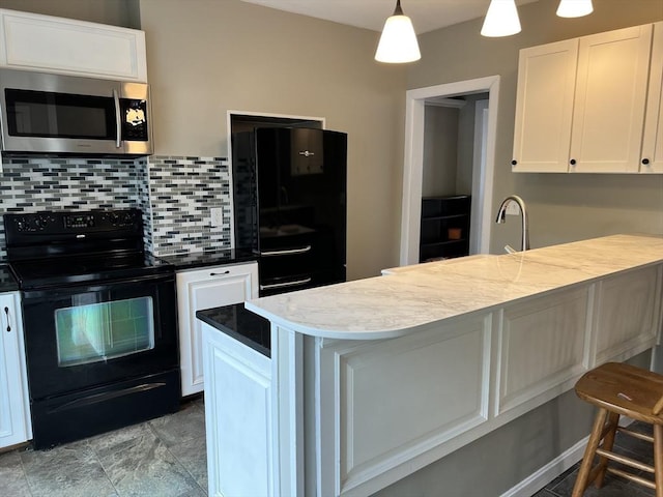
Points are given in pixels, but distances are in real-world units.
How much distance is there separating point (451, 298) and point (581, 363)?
100 cm

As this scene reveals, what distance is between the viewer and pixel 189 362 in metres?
2.99

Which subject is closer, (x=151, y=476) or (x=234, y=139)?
(x=151, y=476)

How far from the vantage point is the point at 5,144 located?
8.05 feet

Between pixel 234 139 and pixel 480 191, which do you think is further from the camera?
pixel 480 191

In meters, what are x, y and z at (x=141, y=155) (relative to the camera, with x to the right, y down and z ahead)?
(-1.16, -0.57, 3.01)

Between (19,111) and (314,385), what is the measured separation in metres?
2.23

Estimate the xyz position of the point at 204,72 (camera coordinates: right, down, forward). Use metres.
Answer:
(-0.83, -1.15, 3.22)

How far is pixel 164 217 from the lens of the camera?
314 centimetres

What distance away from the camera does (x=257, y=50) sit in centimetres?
344

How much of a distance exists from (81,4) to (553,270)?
9.81 feet

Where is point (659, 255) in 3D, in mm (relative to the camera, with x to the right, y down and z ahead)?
(1457, 30, 2188)

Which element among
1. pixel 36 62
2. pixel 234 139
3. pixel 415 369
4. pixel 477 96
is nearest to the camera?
pixel 415 369

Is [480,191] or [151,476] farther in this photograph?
[480,191]

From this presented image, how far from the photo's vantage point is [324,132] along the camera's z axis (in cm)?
327

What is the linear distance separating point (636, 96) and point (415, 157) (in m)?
1.92

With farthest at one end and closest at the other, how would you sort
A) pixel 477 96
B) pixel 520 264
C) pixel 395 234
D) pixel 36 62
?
pixel 477 96, pixel 395 234, pixel 36 62, pixel 520 264

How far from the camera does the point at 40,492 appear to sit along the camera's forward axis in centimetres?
219

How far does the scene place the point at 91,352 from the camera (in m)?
2.63

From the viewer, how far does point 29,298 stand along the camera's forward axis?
7.87 ft

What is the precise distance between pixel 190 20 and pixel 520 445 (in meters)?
3.01

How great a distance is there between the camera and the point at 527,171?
3170mm

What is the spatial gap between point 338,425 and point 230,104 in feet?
8.63
